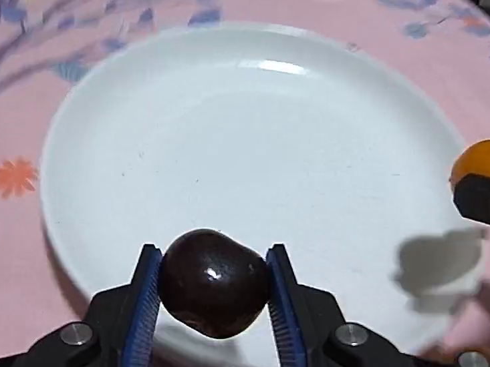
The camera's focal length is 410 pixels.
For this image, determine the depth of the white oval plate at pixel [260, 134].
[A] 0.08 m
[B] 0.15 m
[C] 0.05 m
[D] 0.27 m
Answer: D
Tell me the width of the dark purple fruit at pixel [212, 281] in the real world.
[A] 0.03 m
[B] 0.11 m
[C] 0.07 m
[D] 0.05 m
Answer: A
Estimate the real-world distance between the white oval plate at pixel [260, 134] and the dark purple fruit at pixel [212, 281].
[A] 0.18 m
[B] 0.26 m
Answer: A
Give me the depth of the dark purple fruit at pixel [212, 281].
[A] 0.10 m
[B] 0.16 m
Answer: A
